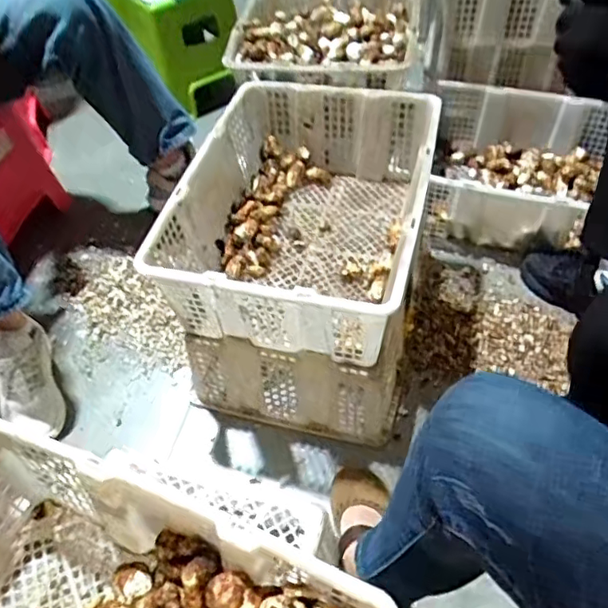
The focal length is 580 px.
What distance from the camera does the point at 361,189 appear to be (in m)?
1.149

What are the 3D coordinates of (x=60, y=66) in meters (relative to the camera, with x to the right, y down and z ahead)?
(-0.477, -0.465, 1.132)

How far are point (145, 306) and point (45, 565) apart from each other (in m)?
0.587

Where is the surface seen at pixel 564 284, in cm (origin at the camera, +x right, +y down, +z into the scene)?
(47.9, -3.6, 106.3)

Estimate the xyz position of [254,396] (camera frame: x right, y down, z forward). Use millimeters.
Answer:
(-84, 157, 979)

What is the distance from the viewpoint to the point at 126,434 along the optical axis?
995 millimetres

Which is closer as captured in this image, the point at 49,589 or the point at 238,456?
the point at 49,589

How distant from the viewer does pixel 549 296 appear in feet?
3.603

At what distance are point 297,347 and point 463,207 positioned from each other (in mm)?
585

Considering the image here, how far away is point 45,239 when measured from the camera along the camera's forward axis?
1.364 meters

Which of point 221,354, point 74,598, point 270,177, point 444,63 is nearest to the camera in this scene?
point 74,598

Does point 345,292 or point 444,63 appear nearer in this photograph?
point 345,292

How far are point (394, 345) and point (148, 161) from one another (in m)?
0.686

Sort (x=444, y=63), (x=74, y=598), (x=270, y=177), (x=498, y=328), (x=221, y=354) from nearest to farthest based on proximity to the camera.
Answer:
(x=74, y=598) < (x=221, y=354) < (x=498, y=328) < (x=270, y=177) < (x=444, y=63)

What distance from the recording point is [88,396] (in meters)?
1.033

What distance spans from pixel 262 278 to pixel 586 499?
67.0cm

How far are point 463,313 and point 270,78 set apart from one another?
63.5 centimetres

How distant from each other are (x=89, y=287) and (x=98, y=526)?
25.42 inches

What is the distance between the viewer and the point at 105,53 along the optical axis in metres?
1.107

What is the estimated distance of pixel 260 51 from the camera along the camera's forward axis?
1271 mm

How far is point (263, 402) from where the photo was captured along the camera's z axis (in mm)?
977

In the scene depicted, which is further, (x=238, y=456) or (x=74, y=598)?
(x=238, y=456)

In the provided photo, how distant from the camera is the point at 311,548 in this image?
2.240 ft
